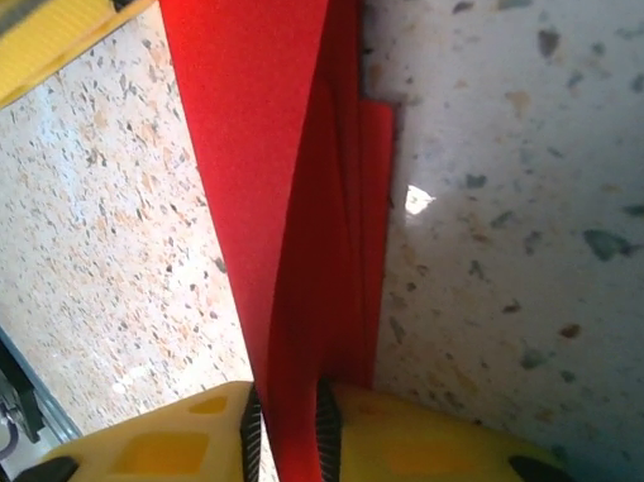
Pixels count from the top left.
You point straight at the layered red paper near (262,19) after moving 4 mm left and 67 mm up.
The approach depth from the fingertips to the layered red paper is about 5 mm.
